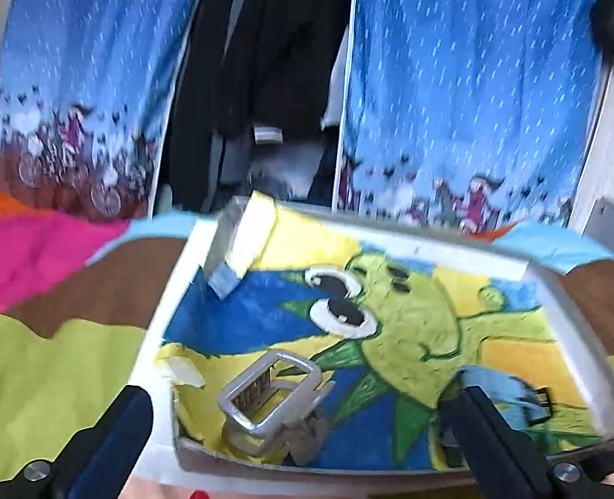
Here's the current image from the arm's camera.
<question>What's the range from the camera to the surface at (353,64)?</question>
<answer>79.0 centimetres</answer>
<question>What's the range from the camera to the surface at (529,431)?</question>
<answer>19.8 centimetres</answer>
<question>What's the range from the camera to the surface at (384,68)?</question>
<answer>78.1 centimetres</answer>
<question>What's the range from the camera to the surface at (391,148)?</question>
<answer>86.4 centimetres</answer>
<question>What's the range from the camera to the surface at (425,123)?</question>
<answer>85.2 centimetres</answer>
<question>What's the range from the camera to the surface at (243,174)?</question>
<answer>105.4 centimetres</answer>
